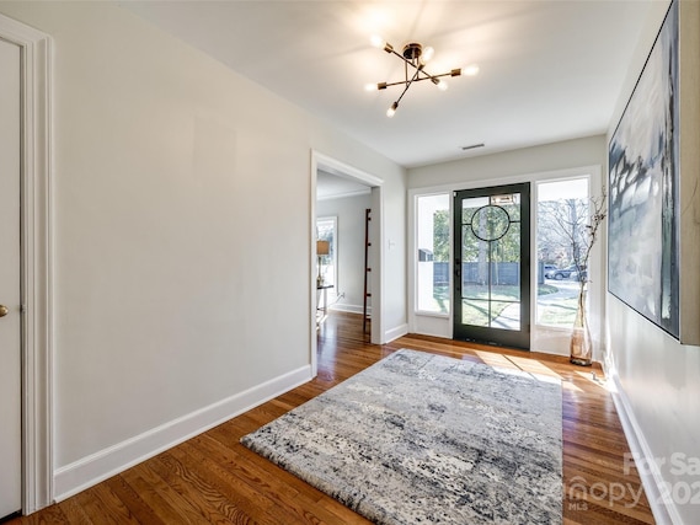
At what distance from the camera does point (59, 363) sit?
1.60 metres

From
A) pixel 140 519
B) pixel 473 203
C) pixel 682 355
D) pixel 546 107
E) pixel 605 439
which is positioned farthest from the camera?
pixel 473 203

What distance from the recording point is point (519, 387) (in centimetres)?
278

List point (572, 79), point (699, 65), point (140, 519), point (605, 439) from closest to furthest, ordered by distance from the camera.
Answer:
point (699, 65) → point (140, 519) → point (605, 439) → point (572, 79)

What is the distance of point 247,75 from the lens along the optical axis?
7.98 feet

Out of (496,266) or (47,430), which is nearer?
(47,430)

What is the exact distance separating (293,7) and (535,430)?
304cm

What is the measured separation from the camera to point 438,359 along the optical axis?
3.55m

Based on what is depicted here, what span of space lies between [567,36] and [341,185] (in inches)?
164

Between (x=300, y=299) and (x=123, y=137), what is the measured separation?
5.81ft

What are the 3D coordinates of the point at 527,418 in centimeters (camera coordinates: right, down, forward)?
(130, 114, 227)

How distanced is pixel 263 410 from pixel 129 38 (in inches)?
102

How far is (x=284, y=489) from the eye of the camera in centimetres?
166

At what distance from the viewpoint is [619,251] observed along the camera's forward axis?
2.11 meters

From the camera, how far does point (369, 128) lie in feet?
11.0

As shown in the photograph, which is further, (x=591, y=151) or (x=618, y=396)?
(x=591, y=151)

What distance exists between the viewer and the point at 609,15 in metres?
1.75

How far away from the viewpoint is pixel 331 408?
8.07 feet

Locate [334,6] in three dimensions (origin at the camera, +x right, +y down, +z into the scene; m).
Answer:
(-0.08, -1.41, 1.73)

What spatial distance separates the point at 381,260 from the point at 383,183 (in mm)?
1022

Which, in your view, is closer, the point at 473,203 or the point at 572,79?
the point at 572,79

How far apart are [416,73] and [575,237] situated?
2830 millimetres

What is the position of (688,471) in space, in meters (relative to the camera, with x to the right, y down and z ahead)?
(1.25, 0.77, 1.13)
